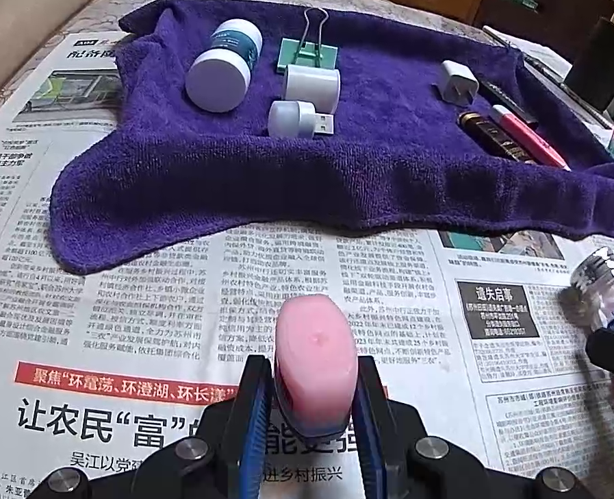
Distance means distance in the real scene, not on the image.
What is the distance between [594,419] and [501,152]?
182 millimetres

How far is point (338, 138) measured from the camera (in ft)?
0.78

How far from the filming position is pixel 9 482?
0.09 metres

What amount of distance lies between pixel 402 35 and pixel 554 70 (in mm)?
353

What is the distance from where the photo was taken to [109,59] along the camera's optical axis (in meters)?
0.27

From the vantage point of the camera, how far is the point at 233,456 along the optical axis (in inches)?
2.82

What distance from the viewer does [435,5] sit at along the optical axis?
1897 millimetres

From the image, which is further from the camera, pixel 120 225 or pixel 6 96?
pixel 6 96

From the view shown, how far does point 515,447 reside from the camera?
5.42 inches

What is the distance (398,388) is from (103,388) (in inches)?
4.11

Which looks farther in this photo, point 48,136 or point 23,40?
point 23,40

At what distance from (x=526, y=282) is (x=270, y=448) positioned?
0.15 m

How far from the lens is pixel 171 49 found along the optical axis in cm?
22.2

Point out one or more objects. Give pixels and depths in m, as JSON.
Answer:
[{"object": "purple towel", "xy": [350, 170], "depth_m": 0.175}, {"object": "pink eraser", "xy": [316, 358], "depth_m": 0.094}, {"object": "newspaper", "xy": [111, 334], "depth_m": 0.138}]

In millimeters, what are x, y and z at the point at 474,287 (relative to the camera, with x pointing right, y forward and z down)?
(79, 187, 18)

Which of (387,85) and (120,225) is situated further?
(387,85)

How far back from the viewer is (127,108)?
0.561 ft

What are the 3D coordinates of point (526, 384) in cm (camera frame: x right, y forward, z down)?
(9.5, 15.8, 5.7)
